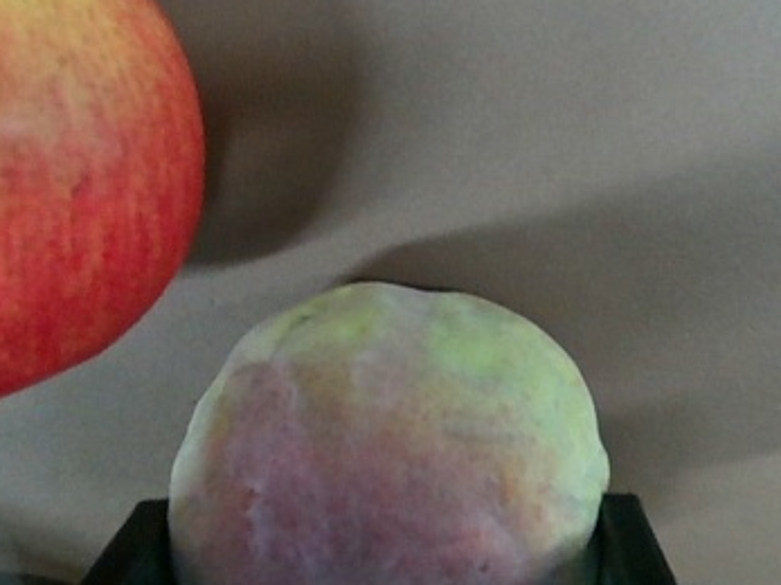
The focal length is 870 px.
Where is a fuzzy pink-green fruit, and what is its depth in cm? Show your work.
Pixel: (388, 511)
Endpoints: (169, 486), (588, 546)
Span in the image = √((588 - 169)² + (546 - 486)²) = 423 px
Physical span ≈ 6.8 cm
Depth = focal length × physical span / span in the image = 870 × 6.8 / 423 = 14.0 cm
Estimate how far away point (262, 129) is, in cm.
16.6
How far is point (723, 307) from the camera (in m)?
0.17
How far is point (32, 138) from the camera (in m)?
0.11
